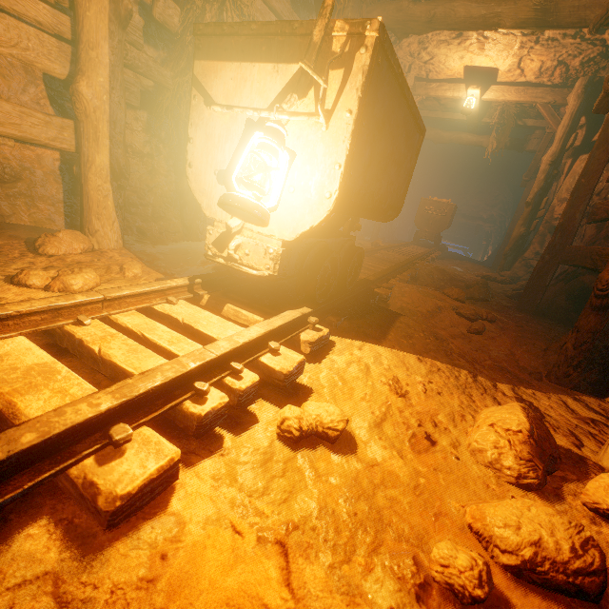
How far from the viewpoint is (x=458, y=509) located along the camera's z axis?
3.38ft

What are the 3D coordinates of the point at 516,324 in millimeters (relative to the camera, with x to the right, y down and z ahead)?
(2440, 225, 3510)

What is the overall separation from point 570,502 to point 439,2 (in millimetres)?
6182

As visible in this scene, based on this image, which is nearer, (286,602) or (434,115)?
(286,602)

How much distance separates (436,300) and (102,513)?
11.3ft

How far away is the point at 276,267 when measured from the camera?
1.63 metres

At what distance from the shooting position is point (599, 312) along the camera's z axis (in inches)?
81.7

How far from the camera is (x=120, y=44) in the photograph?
251 cm

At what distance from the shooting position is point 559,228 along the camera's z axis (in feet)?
13.5

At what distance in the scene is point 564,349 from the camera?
2.27 m

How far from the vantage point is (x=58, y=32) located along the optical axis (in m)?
2.37

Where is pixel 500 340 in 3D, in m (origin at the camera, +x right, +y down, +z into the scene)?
(1.91, 0.35, 2.96)

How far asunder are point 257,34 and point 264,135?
1.87 feet

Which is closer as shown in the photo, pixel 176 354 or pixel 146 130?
pixel 176 354

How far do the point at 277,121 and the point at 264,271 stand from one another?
27.8 inches

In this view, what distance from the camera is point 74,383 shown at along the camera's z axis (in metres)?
1.01

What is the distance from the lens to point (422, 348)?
213cm

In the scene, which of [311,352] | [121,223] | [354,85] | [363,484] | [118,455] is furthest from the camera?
[121,223]

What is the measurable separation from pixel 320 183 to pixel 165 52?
325cm

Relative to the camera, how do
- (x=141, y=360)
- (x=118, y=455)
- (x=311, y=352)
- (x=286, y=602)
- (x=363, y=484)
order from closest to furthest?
(x=286, y=602)
(x=118, y=455)
(x=363, y=484)
(x=141, y=360)
(x=311, y=352)

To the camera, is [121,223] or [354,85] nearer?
[354,85]

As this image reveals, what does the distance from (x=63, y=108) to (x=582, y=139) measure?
9.49 metres

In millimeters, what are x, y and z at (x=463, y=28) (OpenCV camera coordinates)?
(2327, -4036, 4445)
